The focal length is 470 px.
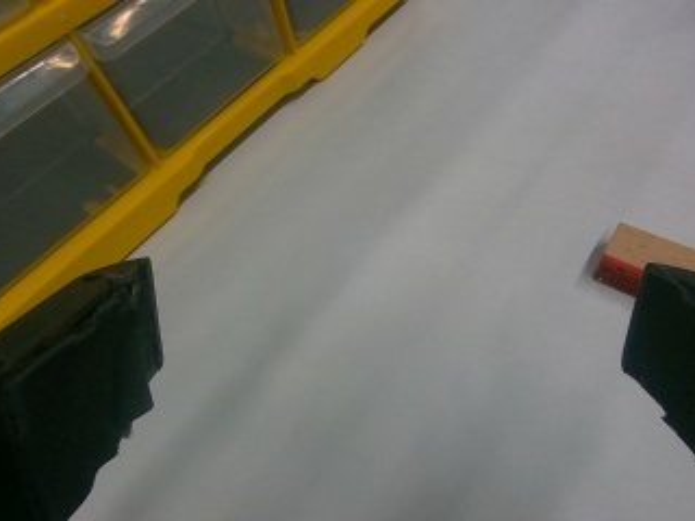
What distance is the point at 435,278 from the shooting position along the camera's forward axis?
22.6cm

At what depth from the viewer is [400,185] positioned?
264mm

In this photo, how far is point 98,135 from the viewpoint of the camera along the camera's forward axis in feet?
0.773

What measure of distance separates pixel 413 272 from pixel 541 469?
10.0 cm

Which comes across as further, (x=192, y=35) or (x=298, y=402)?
(x=192, y=35)

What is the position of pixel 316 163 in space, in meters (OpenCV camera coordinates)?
(-0.019, -0.059, 0.286)

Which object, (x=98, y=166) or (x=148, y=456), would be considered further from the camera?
(x=98, y=166)

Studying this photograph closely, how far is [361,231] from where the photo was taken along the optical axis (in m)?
0.251

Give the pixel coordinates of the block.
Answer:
[646,257]

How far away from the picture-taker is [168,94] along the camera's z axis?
0.256m

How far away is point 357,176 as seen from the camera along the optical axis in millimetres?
274

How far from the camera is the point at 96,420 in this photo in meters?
0.070

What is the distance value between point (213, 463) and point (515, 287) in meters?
0.153

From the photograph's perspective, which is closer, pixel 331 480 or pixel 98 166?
pixel 331 480

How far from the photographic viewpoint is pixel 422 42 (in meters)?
0.340

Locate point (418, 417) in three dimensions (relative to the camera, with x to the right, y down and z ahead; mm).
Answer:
(29, 64, 191)

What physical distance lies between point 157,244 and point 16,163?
80mm

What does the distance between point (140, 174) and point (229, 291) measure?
0.088 metres
